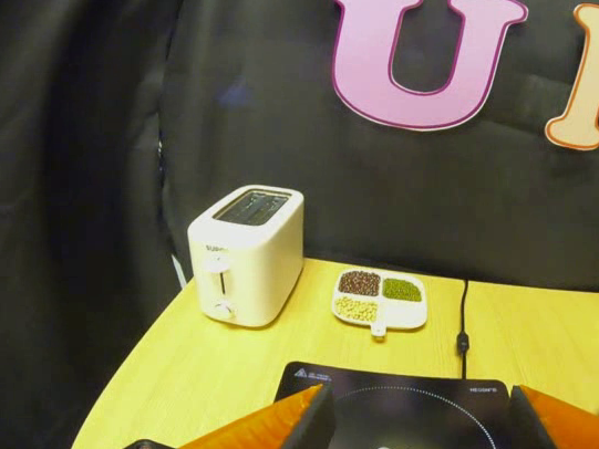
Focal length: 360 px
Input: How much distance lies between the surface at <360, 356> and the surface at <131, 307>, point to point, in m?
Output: 0.56
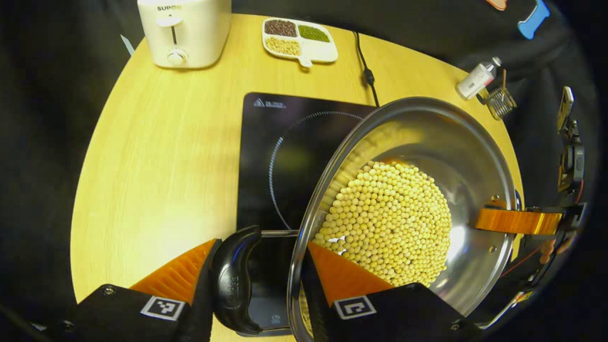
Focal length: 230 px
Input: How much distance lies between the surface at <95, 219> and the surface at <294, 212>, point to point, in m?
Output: 0.26
